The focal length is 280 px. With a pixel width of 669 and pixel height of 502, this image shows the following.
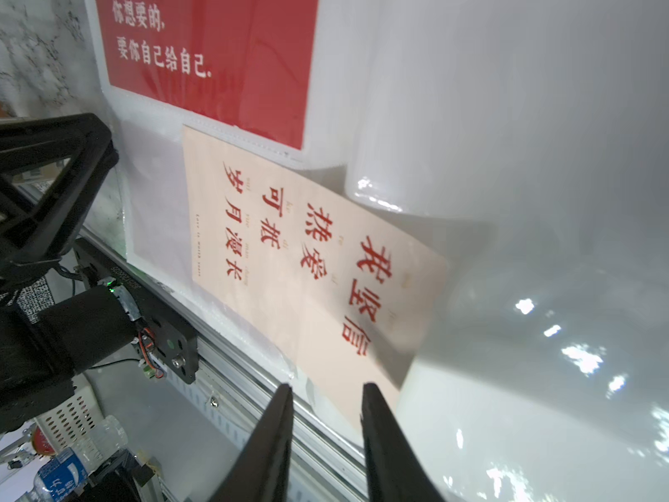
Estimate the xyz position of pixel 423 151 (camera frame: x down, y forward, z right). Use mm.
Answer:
(-29, 87, 28)

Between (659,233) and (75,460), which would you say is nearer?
(659,233)

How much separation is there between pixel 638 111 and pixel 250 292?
0.16m

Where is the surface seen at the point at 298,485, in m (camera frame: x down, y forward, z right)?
(0.186, 0.244, -0.031)

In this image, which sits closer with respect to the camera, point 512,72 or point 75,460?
point 512,72

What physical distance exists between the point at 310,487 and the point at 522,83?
0.926 feet

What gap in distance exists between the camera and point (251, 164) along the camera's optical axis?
120 mm

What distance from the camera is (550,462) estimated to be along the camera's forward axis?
0.11 m

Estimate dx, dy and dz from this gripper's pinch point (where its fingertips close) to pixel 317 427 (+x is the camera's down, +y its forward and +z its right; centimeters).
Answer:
(6.7, 10.4, -1.1)

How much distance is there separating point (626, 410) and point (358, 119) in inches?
4.72

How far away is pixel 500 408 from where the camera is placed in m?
0.11

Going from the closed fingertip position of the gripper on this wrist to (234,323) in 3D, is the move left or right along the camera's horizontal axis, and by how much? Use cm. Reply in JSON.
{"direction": "left", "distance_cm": 6.3}

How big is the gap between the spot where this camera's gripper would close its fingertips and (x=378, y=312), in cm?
3.6

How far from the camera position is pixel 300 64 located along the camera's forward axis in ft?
0.31

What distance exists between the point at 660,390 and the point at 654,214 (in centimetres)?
5.0

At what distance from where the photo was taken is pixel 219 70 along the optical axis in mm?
112

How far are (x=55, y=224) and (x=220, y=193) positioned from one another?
0.269ft

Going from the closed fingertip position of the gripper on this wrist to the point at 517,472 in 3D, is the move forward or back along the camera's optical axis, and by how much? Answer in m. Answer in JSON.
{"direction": "forward", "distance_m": 0.022}

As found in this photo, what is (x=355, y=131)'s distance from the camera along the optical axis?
95 mm

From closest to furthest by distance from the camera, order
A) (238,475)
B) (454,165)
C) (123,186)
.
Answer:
1. (238,475)
2. (454,165)
3. (123,186)

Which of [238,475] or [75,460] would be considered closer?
[238,475]

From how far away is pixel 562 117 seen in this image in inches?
2.79

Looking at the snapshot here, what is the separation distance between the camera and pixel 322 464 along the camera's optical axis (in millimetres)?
216

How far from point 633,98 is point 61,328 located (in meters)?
0.35

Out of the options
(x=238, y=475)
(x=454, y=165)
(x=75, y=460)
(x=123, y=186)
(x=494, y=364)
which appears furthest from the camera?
(x=75, y=460)

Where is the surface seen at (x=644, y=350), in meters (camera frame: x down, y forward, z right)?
(0.026, 0.082, 0.088)

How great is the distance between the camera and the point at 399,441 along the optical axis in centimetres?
6.9
